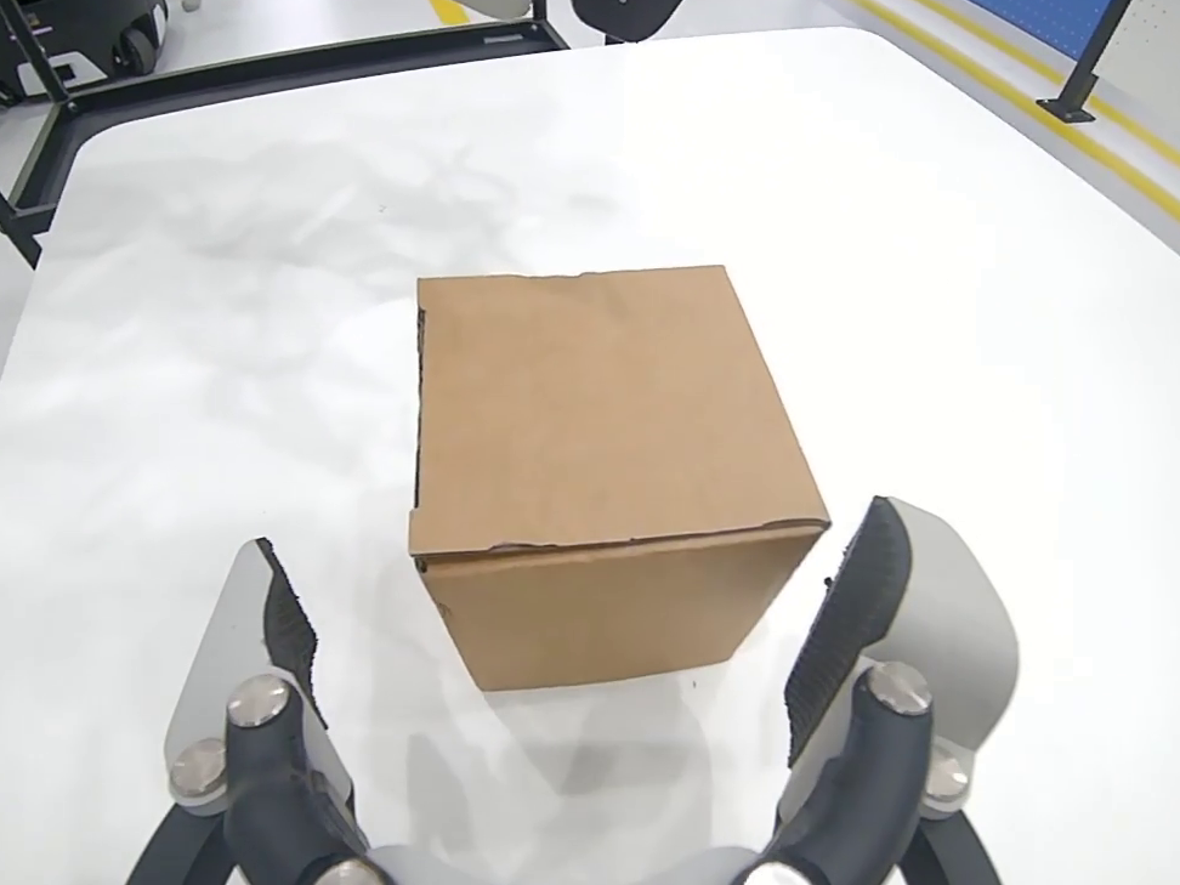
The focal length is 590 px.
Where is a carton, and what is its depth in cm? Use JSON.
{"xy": [595, 410], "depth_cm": 12.7}
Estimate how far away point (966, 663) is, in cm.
7.8
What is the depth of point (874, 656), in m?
0.082
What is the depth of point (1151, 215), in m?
1.479
